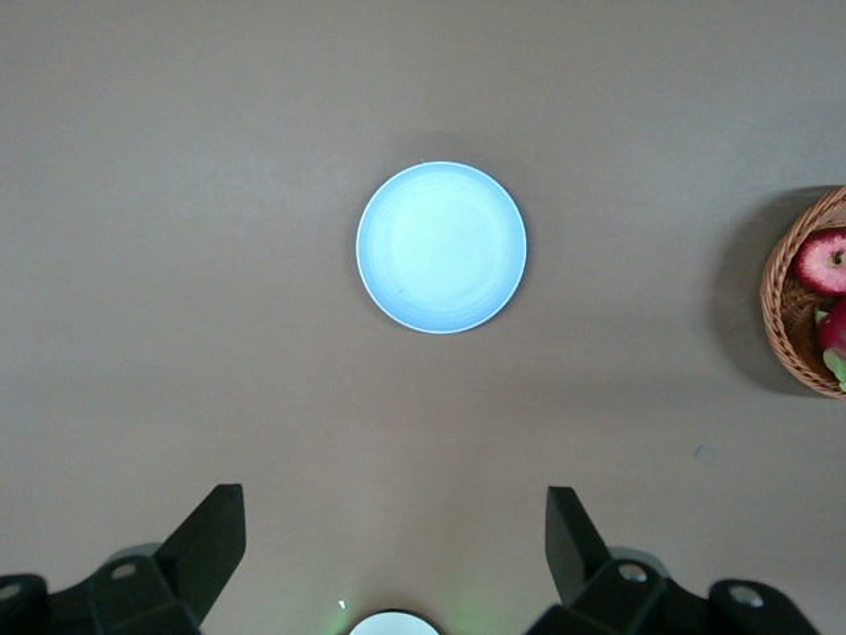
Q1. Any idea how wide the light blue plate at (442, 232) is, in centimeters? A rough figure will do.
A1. approx. 20 cm

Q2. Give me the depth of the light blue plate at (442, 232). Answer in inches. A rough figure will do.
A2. approx. 24 in

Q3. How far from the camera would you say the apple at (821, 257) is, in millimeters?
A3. approx. 524 mm

